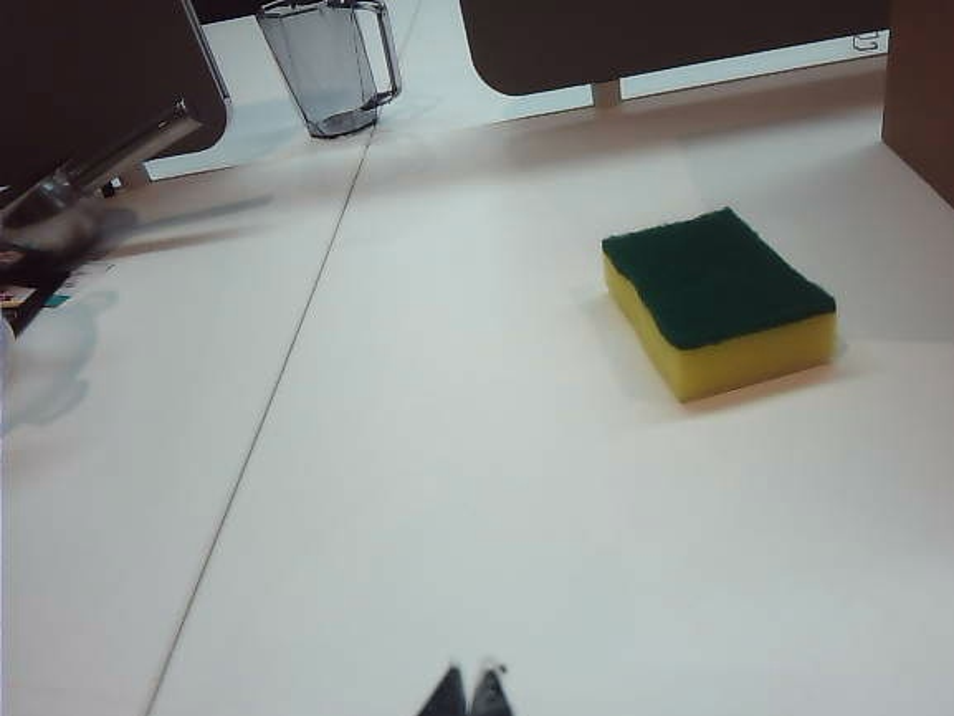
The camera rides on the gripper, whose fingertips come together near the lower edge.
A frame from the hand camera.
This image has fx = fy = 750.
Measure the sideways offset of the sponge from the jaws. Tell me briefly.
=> 0.083 metres right.
